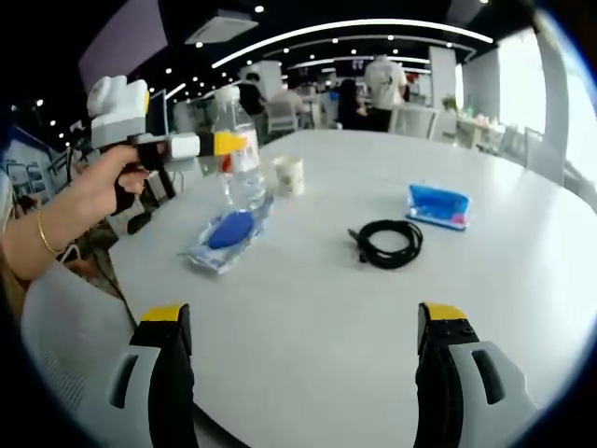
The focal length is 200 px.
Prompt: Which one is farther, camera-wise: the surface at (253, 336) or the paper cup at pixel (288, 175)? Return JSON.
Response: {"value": "paper cup at pixel (288, 175)"}

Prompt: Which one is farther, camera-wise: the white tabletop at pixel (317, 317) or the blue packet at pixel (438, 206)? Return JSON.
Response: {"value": "blue packet"}

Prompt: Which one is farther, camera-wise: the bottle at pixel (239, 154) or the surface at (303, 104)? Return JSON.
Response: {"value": "surface at (303, 104)"}

